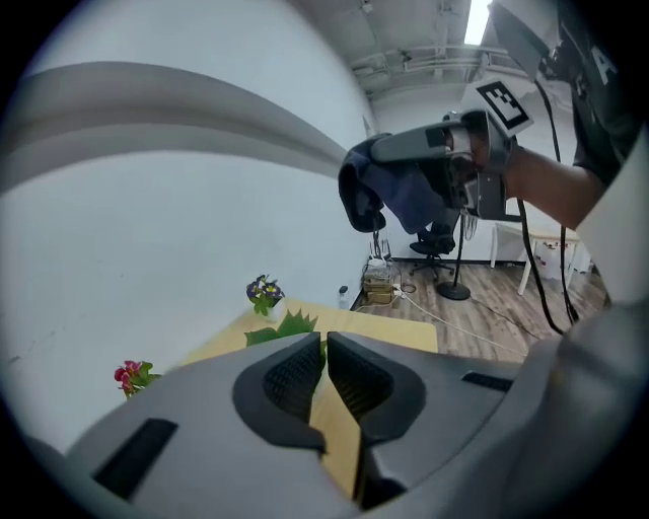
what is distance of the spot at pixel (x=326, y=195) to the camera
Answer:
Roughly 99.5 cm.
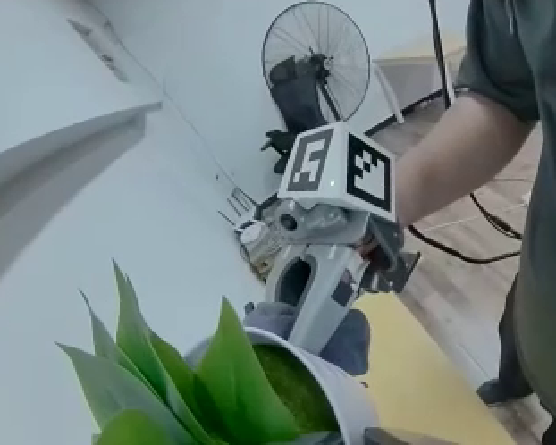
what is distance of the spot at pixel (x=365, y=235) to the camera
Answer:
Roughly 19.5 cm.
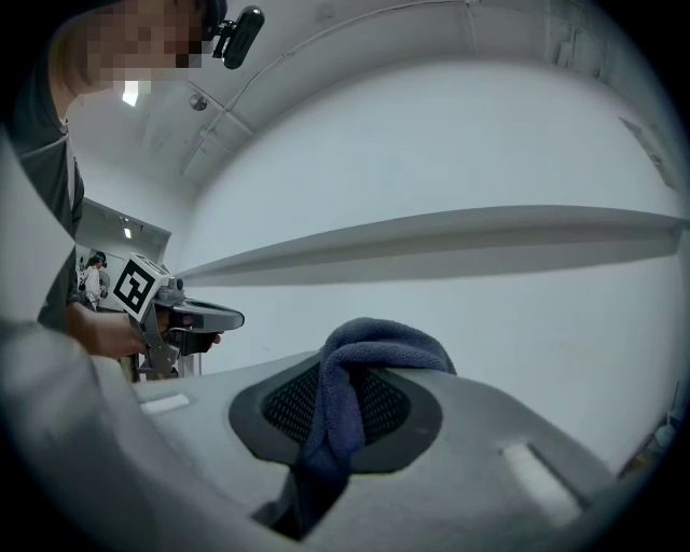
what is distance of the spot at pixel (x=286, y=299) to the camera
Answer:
Roughly 75.0 cm.
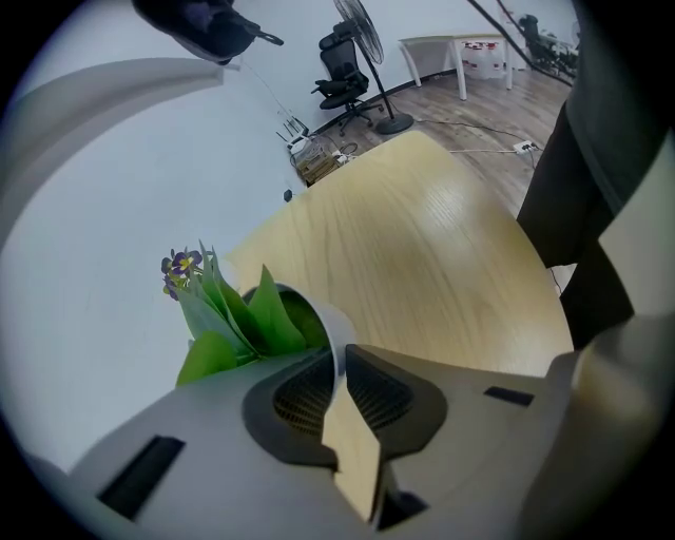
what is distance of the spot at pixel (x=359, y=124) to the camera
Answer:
Roughly 156.4 cm.
